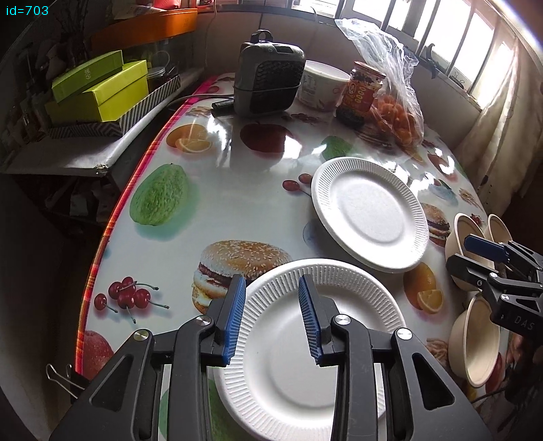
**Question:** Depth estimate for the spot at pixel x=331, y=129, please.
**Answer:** 34.3 cm

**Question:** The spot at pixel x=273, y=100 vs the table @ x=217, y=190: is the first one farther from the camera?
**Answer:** Yes

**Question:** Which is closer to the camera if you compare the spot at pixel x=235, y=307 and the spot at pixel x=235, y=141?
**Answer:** The spot at pixel x=235, y=307

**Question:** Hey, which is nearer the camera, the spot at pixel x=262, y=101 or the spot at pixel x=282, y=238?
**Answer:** The spot at pixel x=282, y=238

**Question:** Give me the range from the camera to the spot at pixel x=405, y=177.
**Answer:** 30.9 cm

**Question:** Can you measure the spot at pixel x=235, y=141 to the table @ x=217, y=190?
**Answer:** 9.6 cm

